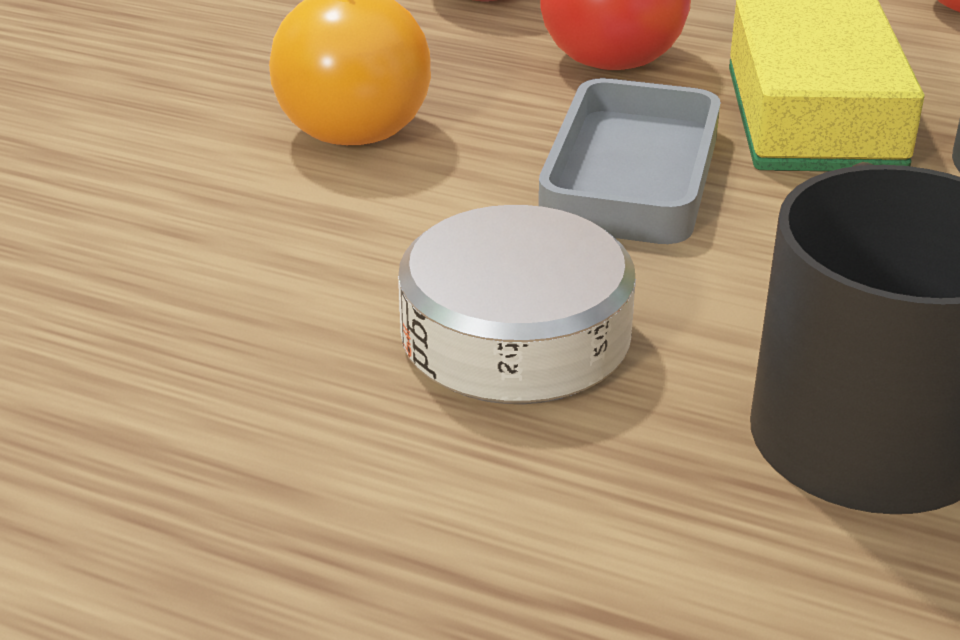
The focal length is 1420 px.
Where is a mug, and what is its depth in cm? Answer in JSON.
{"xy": [863, 348], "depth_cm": 41.8}
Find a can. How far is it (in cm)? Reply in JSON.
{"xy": [516, 303], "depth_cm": 48.4}
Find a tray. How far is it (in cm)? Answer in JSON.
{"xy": [633, 158], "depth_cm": 63.1}
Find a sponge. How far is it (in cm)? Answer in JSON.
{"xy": [822, 85], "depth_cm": 61.0}
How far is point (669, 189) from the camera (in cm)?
60.9
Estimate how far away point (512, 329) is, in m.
0.474
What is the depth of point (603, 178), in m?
0.617
